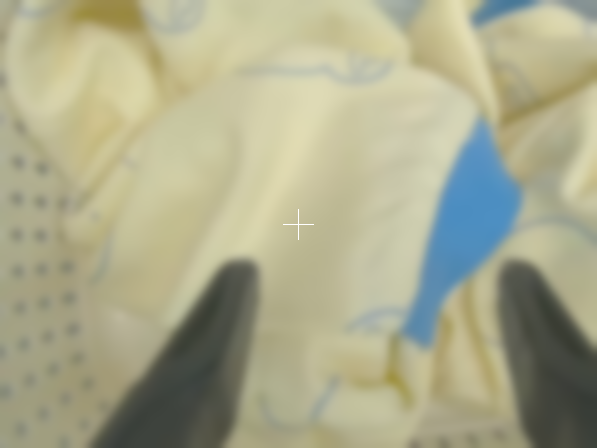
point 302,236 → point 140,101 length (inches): 3.2
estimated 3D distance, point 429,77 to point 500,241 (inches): 2.1
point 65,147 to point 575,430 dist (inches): 7.4
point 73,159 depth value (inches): 8.6
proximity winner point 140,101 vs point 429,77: point 429,77
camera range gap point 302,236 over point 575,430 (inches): 3.7
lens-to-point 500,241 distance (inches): 7.3
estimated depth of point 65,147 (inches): 8.6
